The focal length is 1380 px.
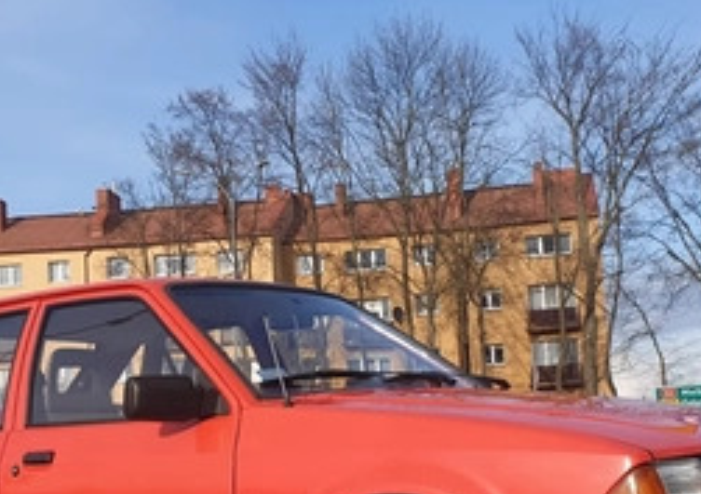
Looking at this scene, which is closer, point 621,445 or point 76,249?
point 621,445

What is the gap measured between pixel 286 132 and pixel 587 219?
12.0m

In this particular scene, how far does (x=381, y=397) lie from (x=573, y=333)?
181ft

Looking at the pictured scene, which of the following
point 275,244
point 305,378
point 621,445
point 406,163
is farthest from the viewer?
point 275,244

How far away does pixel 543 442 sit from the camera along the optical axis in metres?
4.44

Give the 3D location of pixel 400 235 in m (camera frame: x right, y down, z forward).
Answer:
(1.90, -0.41, 52.86)

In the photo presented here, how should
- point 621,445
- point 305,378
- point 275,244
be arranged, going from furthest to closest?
point 275,244
point 305,378
point 621,445

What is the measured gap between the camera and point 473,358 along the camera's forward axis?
191 ft

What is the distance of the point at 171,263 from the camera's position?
58.4 meters

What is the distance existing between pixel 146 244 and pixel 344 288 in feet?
28.2

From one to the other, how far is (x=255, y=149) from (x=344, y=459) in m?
49.8

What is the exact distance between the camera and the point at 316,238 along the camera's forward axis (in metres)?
54.5

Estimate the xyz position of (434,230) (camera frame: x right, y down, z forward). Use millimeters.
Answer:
(3156, -621, 52475)

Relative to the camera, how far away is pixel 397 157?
170ft

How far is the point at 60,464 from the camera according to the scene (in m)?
5.51

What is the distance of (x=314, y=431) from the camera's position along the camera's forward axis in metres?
4.83

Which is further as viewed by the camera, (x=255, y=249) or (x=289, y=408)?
(x=255, y=249)

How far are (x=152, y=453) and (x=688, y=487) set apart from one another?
79.0 inches

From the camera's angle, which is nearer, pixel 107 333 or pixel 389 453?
pixel 389 453

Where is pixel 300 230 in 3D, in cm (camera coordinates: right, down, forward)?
(-203, -66, 5518)

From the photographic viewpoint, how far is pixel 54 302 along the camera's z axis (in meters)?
6.05

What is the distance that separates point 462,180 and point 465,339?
726 cm

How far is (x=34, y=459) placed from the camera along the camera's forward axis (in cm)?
560
